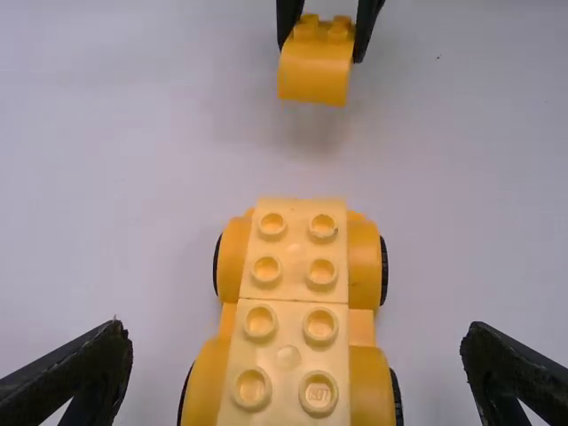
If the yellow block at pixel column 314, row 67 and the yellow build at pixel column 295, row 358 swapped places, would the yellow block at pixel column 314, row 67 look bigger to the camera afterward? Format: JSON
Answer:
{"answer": "yes"}
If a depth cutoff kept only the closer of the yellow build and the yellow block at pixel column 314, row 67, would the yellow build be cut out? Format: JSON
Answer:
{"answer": "no"}
